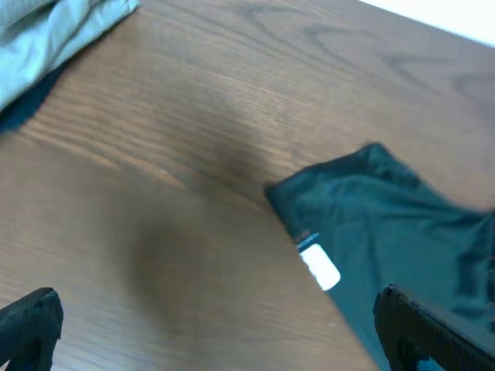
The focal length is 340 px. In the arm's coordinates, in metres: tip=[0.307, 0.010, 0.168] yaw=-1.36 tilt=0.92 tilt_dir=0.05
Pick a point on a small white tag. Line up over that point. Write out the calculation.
Small white tag: pixel (323, 269)
Spot straight below the gripper: (168, 328)
Error right in the picture ~ 0.131 m
Error up in the picture ~ 0.051 m
Picture right, in the arm's axes = (cos(yaw), sin(yaw)) = (cos(-1.36), sin(-1.36)) = (0.209, -0.978)
Picture up, in the arm's axes = (-sin(yaw), cos(yaw)) = (0.978, 0.209)
Move = error right * picture right + error up * picture up = 0.131 * (0.209, -0.978) + 0.051 * (0.978, 0.209) = (0.077, -0.117) m
Target = tip + move = (0.307, 0.010) + (0.077, -0.117) = (0.384, -0.107) m
Length of the move = sqrt(0.077**2 + (-0.117)**2) = 0.140 m
Lined up already (within 0.02 m)? 0.140 >= 0.02, so no
